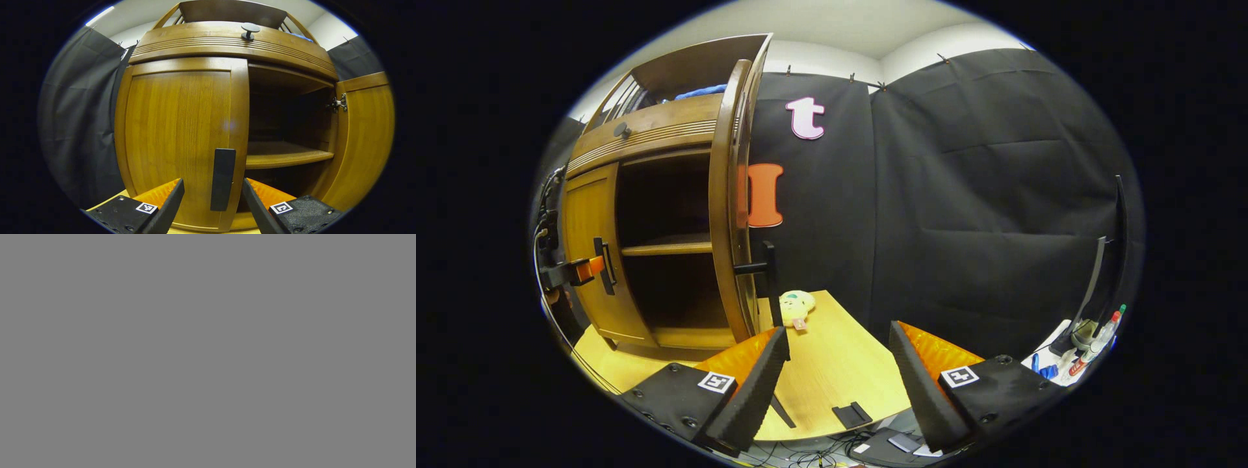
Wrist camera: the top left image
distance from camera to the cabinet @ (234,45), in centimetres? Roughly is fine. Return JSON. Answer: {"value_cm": 20}
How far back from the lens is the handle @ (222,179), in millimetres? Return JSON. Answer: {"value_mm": 146}
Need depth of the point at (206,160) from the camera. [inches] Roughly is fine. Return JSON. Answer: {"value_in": 7}
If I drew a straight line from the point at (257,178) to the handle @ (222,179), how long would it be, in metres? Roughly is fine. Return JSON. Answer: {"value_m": 0.49}
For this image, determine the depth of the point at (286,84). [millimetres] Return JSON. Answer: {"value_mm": 281}
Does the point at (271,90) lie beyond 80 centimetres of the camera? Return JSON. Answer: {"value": false}
